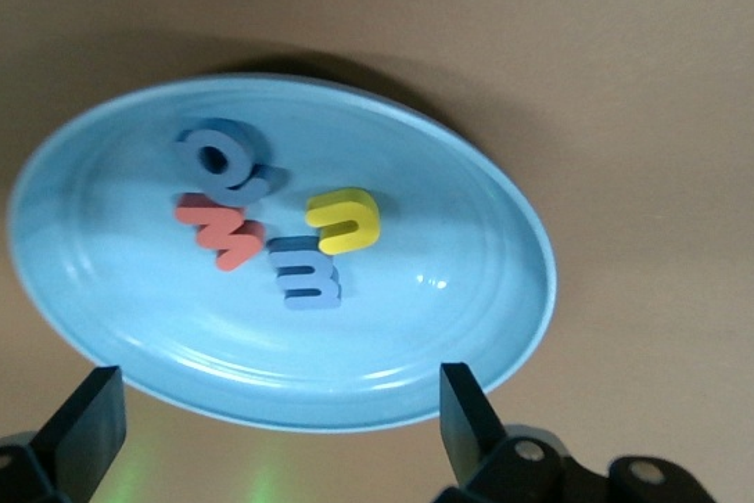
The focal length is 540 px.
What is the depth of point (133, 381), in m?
0.248
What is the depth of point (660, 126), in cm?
16.3
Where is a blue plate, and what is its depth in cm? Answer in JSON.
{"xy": [456, 281], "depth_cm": 20.8}
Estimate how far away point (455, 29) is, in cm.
15.0
